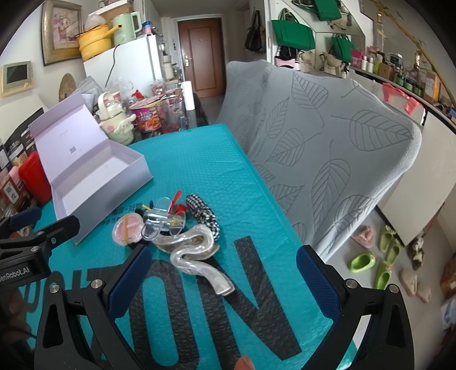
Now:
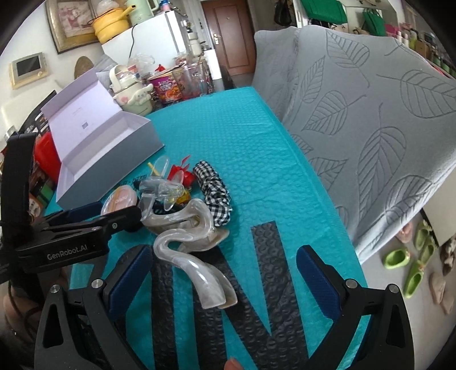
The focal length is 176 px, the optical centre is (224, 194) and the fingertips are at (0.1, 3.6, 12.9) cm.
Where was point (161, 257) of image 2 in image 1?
[179, 265]
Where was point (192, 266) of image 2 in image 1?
[203, 268]
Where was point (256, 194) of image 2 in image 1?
[235, 218]
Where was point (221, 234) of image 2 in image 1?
[215, 247]
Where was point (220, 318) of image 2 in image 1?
[222, 303]
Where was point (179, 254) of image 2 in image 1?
[192, 262]
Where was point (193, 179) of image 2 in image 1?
[186, 208]
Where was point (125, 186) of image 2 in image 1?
[132, 214]
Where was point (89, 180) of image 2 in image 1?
[90, 207]
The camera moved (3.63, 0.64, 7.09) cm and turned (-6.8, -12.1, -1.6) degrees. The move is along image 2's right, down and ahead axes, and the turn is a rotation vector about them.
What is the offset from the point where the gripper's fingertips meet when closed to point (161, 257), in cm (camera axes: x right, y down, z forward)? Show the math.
In image 1: (179, 265)
Lens distortion: small
Without the rotation = (179, 265) rotated by (6.8, 12.1, 1.6) degrees = (217, 239)
Disparity in x = 217 − 161 = 56 px
Pixels from centre = 217 − 224 = -7 px
Depth = (focal length × move right − pixels from centre × move ahead) ÷ disparity = (176 × 3.63 − (-7) × 7.09) ÷ 56 = (638.88 − (-49.63)) ÷ 56 = 688.51 ÷ 56 = 12.3 cm
Right of the camera ≈ -4.8 cm
Down from the camera ≈ 4.8 cm
Offset = (right, down, depth) − fingertips = (-4.8, 4.8, 12.3) − (0.1, 3.6, 12.9) = (-4.9, 1.2, -0.6) cm
Between the fingers? maybe
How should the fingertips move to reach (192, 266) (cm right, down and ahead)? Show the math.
In image 1: (203, 268)
Lens distortion: small
Without the rotation = (203, 268) rotated by (6.8, 12.1, 1.6) degrees = (239, 244)
Disparity in x = 239 − 192 = 47 px
Pixels from centre = 239 − 224 = 15 px
Depth = (focal length × move right − pixels from centre × move ahead) ÷ disparity = (176 × 3.63 − 15 × 7.09) ÷ 47 = (638.88 − 106.35) ÷ 47 = 532.53 ÷ 47 = 11.3 cm
Right of the camera ≈ -2.2 cm
Down from the camera ≈ 5.0 cm
Offset = (right, down, depth) − fingertips = (-2.2, 5.0, 11.3) − (0.1, 3.6, 12.9) = (-2.3, 1.4, -1.6) cm
Between the fingers? maybe
